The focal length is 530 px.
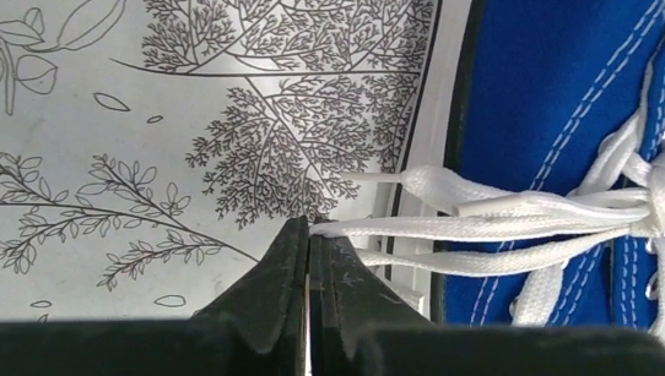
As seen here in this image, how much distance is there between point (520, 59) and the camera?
12.1 cm

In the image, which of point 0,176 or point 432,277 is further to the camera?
point 432,277

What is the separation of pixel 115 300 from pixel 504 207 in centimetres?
10.7

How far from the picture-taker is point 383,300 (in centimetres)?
8.7

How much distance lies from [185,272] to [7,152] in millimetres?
56

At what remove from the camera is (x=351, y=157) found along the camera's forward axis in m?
0.159

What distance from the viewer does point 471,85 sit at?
0.132 meters

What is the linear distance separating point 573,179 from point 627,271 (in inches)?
1.59

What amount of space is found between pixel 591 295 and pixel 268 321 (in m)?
0.113

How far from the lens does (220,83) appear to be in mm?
139

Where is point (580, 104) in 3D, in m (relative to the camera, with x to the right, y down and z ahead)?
(0.056, -0.019, 0.118)

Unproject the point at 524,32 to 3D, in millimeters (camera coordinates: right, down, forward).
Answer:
(44, -36, 119)

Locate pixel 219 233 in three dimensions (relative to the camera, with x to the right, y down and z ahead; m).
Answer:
(-0.033, 0.013, 0.152)

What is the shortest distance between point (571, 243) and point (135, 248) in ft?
0.378

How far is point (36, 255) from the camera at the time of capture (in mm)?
137

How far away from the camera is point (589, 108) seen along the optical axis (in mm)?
119

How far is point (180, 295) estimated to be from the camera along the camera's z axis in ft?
0.506

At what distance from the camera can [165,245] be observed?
148 millimetres

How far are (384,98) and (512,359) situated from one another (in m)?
0.129

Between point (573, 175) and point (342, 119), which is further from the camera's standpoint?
point (342, 119)

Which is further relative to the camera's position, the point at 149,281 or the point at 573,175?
the point at 149,281
